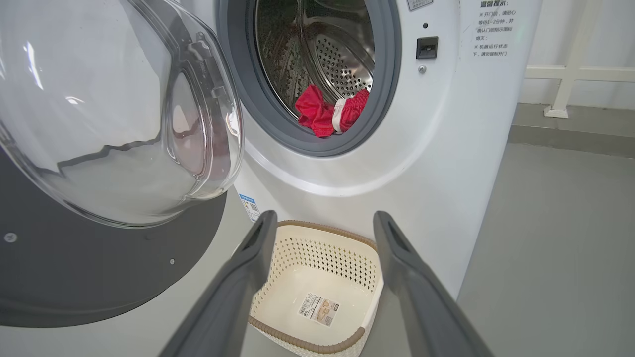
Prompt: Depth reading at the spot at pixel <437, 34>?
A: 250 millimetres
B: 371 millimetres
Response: A: 250 millimetres

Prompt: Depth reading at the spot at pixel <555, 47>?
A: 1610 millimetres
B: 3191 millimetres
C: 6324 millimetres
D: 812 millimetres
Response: D: 812 millimetres

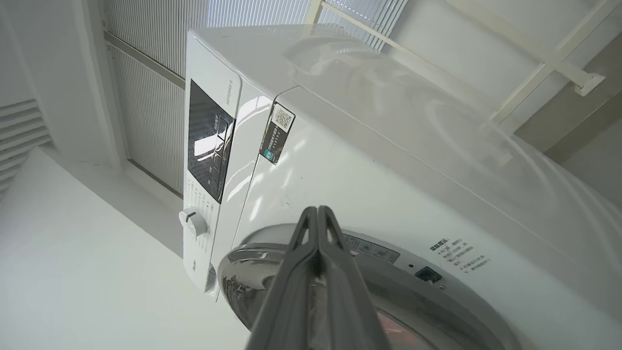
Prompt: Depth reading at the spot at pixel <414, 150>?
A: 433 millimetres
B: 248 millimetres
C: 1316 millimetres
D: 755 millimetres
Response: B: 248 millimetres

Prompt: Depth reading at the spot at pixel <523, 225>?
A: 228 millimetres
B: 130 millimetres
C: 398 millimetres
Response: A: 228 millimetres

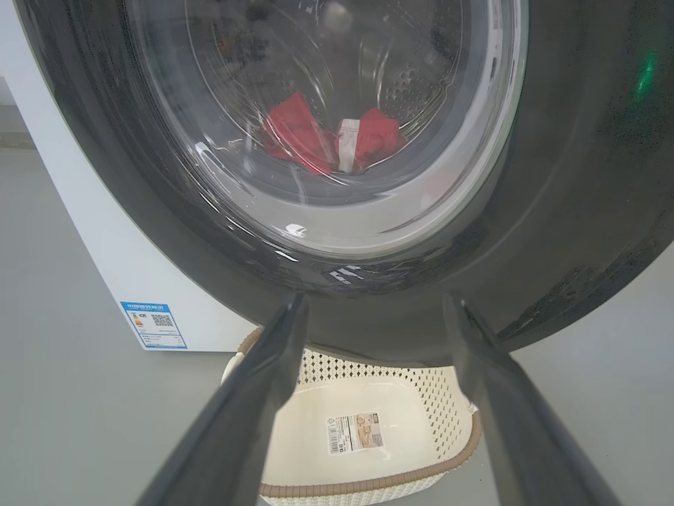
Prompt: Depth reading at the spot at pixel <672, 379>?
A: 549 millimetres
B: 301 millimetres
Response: A: 549 millimetres

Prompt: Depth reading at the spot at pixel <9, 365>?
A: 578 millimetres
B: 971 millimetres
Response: A: 578 millimetres

